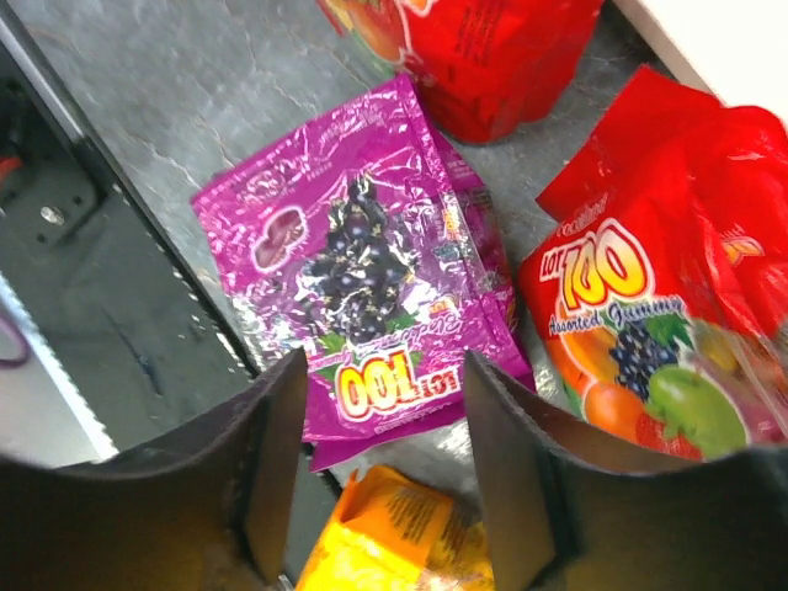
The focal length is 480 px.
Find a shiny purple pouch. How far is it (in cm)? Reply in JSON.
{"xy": [349, 259], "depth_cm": 23.7}
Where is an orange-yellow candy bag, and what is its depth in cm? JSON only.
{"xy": [395, 534], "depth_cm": 22.5}
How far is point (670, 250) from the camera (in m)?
0.15
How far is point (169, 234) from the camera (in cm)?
31.8
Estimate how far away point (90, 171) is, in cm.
32.7
